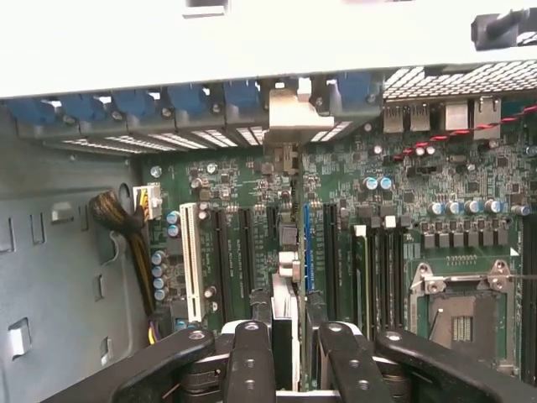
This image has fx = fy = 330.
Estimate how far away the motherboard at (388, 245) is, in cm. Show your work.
True size ≈ 27.9 cm
Endpoints: (150, 245), (529, 245)
Size in the image = 529 - 150 = 379 px
Distance from the camera = focal length · true size / size in the image = 330 · 27.9 / 379 = 24.3 cm
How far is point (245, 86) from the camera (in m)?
0.118
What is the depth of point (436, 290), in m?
0.237
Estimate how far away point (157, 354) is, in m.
0.090
